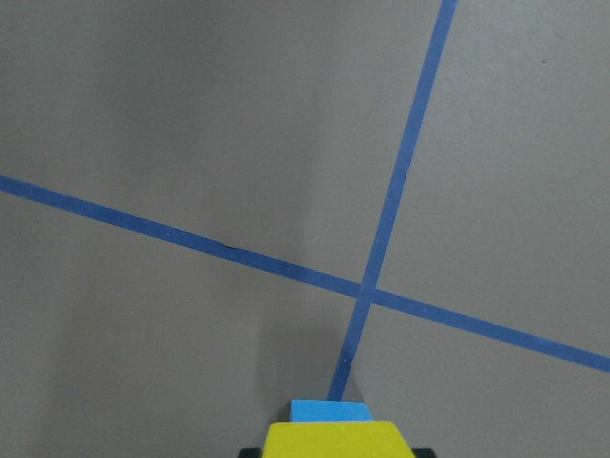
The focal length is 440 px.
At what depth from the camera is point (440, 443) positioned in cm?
29.5

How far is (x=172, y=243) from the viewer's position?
11.38 inches

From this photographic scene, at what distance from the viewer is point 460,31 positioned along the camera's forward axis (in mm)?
295

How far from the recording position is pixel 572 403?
0.298 meters

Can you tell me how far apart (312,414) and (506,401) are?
0.439 feet

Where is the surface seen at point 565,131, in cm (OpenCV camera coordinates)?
(17.6, -6.7, 29.8)

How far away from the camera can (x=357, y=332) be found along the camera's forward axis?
293 mm

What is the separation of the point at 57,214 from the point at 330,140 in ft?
0.603

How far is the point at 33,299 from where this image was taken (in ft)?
0.938

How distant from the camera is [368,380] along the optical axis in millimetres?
294

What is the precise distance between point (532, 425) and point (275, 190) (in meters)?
0.234

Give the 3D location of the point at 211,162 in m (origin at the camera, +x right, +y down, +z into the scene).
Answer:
(-0.062, -0.045, 0.290)

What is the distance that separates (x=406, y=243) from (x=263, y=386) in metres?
0.134

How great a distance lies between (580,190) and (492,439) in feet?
0.584

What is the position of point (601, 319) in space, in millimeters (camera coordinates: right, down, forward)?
(201, 60, 299)

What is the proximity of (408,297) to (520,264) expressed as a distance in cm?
7.9

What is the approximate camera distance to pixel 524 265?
0.297 meters

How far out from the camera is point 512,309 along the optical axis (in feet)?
0.974
